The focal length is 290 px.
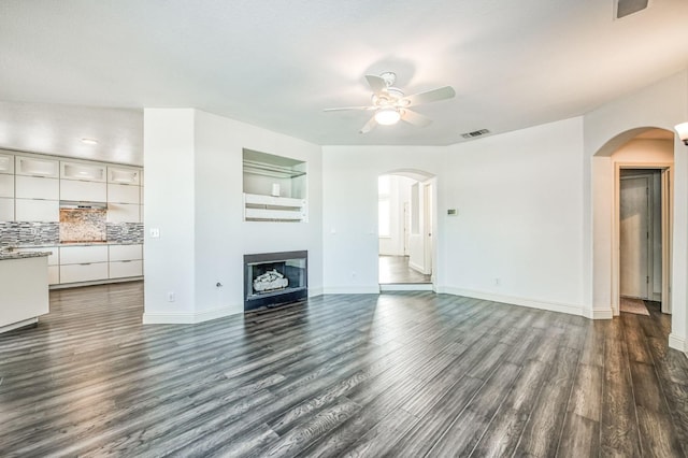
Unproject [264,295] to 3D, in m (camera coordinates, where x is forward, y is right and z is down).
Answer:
(4.70, -1.28, 1.07)

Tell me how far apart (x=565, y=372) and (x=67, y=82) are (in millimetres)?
5704

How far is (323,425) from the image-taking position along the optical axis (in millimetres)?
1842

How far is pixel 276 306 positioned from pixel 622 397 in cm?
407

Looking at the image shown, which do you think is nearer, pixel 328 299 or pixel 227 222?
pixel 227 222

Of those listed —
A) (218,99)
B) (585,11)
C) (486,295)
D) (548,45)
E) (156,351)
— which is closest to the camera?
(585,11)

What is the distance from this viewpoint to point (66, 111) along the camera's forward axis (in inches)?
156

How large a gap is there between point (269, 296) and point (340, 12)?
3920mm

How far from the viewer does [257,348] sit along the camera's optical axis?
3.05 metres

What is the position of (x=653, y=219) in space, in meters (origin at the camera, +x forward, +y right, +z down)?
(4.83, 5.14, -0.15)

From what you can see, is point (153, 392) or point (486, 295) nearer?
point (153, 392)

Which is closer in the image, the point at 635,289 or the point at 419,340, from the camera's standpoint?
the point at 419,340

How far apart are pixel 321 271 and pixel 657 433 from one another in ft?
14.7

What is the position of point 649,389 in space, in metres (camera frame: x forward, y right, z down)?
(2.26, 2.38, 1.25)

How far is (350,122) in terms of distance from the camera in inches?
169

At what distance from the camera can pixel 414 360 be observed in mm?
2758

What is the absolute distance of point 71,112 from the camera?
399 centimetres

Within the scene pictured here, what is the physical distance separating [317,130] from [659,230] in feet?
19.2

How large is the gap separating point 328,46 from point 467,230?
4.12 meters

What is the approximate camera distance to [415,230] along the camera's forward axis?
8602 millimetres

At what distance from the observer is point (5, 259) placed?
352 centimetres

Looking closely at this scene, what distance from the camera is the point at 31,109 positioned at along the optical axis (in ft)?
12.7

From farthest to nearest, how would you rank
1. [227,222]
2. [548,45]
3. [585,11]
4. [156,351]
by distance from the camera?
[227,222] → [156,351] → [548,45] → [585,11]
